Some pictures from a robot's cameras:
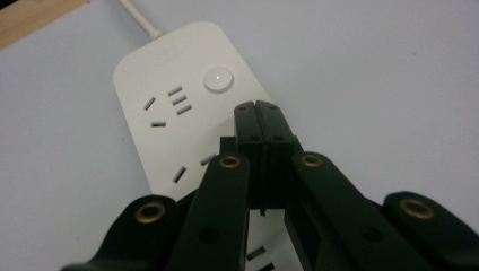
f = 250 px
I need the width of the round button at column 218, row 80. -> Approximately 1.5 cm
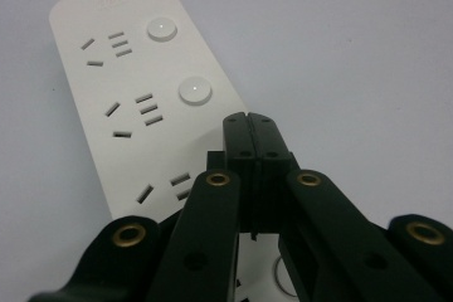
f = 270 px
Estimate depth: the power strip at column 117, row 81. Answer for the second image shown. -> Approximately 12.5 cm
